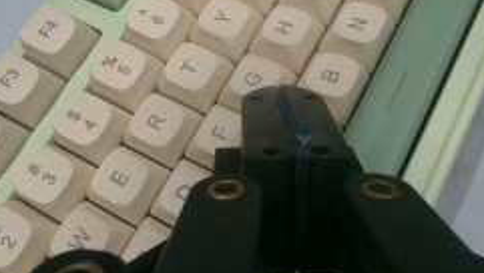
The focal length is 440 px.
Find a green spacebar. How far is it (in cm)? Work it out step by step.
Position in the image: (388, 117)
Edges: (393, 42), (449, 69)
Size in pixels = sqrt((449 - 393)**2 + (69 - 42)**2) = 62 px
True size ~ 1.7 cm
Depth = focal length * true size / size in pixels = 440 * 1.7 / 62 = 12.1 cm
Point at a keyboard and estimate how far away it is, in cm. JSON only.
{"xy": [209, 7], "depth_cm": 13.3}
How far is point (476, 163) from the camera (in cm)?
13.5
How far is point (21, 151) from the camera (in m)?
0.13
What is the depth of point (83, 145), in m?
0.12
